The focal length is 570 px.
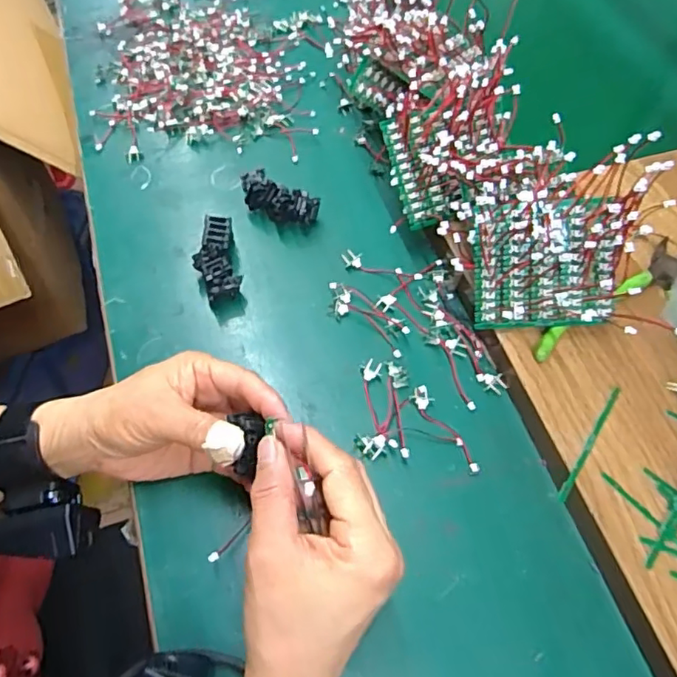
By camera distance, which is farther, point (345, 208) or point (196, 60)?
point (196, 60)

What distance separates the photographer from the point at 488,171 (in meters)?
0.37

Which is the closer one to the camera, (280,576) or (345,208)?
(280,576)

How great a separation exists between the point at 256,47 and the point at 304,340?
339mm

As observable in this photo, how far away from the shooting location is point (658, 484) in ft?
1.15

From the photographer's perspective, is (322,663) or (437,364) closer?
(322,663)

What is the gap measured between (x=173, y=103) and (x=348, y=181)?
18.3 centimetres

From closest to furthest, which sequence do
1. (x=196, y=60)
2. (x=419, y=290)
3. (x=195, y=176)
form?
(x=419, y=290)
(x=195, y=176)
(x=196, y=60)

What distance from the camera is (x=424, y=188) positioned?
1.354 ft

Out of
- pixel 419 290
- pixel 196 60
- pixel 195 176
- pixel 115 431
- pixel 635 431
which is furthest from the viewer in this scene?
pixel 196 60

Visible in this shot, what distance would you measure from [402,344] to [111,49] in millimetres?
431

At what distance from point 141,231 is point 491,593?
356 mm

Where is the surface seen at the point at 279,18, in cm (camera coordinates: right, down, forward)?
(-6.4, -34.3, 58.0)

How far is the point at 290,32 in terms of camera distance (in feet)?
1.86

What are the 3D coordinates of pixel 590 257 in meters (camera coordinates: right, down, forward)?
(0.158, -0.052, 0.366)

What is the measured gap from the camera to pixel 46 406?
34.0 cm

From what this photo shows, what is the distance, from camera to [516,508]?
0.36m

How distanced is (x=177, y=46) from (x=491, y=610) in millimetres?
548

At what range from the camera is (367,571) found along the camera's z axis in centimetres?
25.0

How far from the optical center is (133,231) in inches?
17.72

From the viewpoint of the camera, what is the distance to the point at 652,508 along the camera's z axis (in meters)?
0.34

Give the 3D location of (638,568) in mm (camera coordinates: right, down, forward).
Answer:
(162, 124, 331)

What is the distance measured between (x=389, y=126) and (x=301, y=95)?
0.526 feet
